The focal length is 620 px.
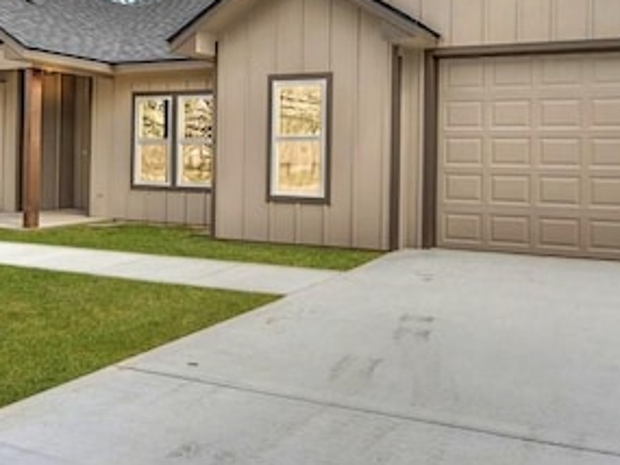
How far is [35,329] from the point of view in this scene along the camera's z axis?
5207 millimetres

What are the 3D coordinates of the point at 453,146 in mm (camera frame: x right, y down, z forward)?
(1924, -1139, 7934)

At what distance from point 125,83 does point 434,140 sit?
6.86m

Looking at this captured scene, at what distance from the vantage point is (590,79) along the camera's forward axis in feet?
22.8

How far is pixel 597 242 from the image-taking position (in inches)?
280

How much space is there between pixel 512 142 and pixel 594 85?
4.07ft

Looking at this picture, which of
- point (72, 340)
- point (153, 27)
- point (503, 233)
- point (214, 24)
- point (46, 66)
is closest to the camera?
point (72, 340)

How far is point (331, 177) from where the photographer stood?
8.63 metres

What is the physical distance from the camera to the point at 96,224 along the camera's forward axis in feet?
38.4

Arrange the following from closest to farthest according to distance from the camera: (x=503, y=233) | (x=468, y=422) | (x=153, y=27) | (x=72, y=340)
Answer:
1. (x=468, y=422)
2. (x=72, y=340)
3. (x=503, y=233)
4. (x=153, y=27)

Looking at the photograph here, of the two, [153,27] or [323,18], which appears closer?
[323,18]

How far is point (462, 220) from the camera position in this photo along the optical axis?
8.01 meters

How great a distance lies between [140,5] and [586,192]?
13.0 metres

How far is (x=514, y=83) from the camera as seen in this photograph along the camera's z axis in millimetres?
7465

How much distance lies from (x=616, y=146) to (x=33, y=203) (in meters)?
9.02

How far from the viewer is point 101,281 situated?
6878mm

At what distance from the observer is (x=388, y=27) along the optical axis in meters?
7.44

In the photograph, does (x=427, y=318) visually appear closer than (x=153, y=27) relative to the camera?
Yes

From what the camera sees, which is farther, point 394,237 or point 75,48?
point 75,48

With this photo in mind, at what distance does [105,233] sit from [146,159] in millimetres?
2194

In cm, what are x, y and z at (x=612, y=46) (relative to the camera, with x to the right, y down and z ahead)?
(361, -221, 668)

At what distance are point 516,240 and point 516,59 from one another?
91.7 inches

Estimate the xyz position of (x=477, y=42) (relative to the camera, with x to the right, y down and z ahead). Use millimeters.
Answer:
(2165, -2453, 7512)
